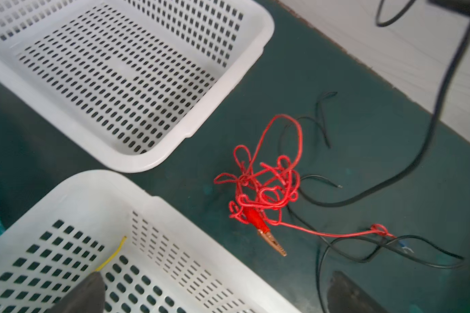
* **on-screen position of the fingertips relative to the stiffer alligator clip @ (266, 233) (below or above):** below
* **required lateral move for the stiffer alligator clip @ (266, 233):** right
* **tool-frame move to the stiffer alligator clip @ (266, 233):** 2.4 inches right, then 3.8 inches down, then 5.0 inches forward
